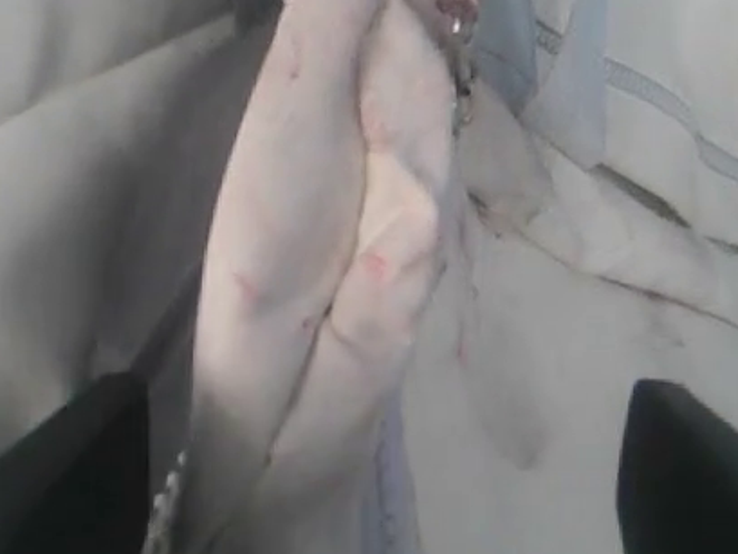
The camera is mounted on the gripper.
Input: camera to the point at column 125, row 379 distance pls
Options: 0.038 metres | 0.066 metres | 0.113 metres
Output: 0.113 metres
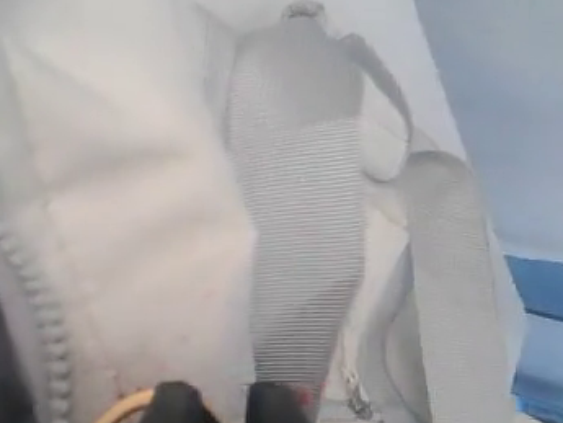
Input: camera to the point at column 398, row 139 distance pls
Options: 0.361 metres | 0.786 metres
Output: 0.361 metres
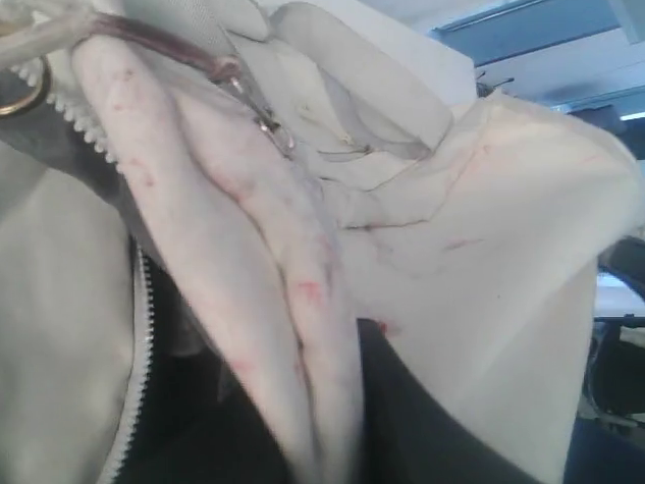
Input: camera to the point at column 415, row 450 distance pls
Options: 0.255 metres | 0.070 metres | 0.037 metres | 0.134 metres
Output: 0.070 metres
